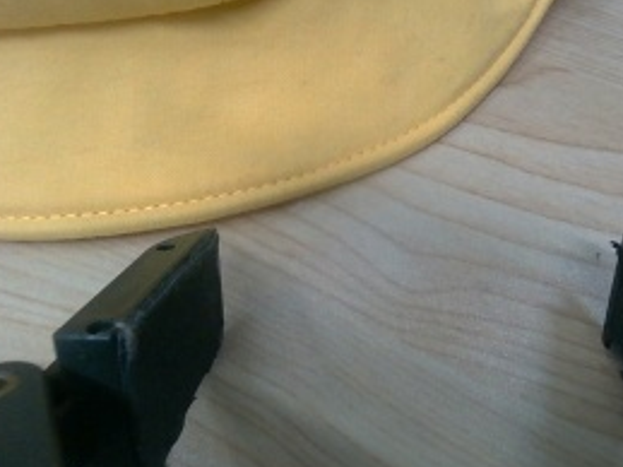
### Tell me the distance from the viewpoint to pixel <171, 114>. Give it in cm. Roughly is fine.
12

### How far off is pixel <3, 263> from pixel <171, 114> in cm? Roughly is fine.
5

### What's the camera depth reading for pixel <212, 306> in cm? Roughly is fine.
9

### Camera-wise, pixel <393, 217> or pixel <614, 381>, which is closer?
pixel <614, 381>

